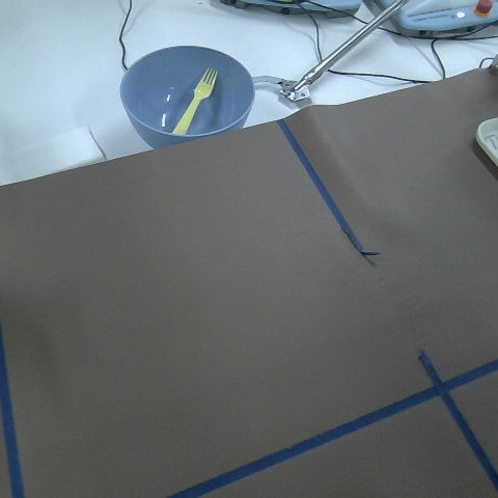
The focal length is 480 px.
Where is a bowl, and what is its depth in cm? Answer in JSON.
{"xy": [159, 83], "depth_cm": 75.3}
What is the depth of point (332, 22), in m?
0.956
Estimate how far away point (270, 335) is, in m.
0.500
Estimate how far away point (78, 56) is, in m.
0.872
